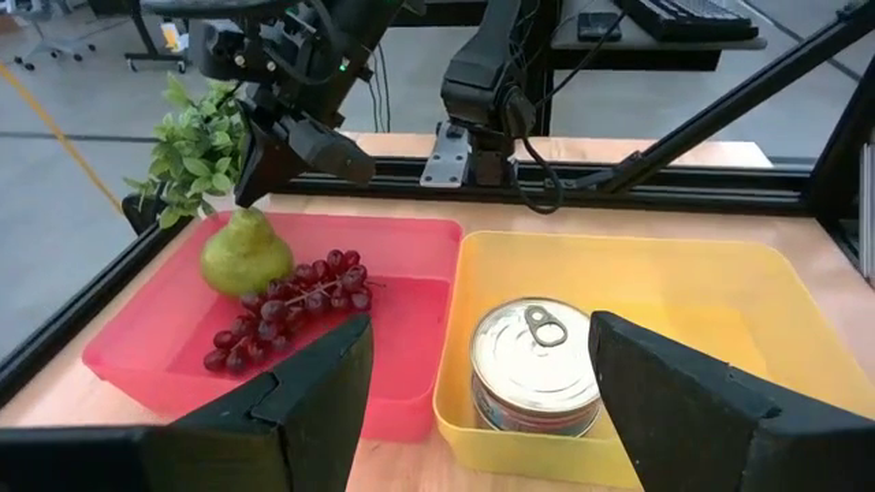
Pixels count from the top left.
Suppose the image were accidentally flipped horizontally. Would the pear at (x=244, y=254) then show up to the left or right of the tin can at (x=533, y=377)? right
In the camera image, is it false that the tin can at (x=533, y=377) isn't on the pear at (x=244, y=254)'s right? yes
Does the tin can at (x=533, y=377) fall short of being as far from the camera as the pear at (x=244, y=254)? yes
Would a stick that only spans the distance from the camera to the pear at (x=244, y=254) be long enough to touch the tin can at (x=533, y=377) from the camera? yes
